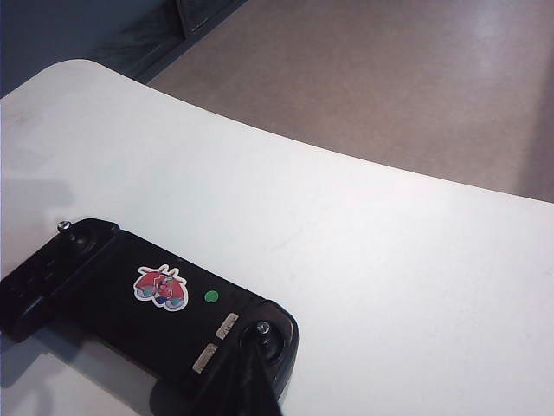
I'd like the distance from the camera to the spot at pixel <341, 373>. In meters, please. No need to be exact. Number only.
0.28
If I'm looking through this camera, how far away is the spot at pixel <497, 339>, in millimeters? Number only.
286
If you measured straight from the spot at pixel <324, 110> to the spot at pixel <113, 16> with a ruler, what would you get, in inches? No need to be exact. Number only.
33
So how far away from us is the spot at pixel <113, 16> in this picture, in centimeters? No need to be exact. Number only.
141
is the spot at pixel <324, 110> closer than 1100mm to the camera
No
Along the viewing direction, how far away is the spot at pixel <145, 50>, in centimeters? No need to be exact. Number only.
160
